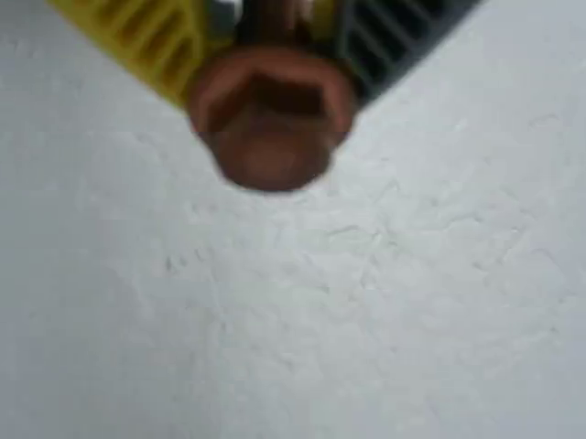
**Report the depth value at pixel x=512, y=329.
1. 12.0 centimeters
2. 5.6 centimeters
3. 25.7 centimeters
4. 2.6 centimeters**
3

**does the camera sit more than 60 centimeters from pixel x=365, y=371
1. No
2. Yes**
1

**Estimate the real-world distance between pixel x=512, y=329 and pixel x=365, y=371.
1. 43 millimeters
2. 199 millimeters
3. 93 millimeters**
3

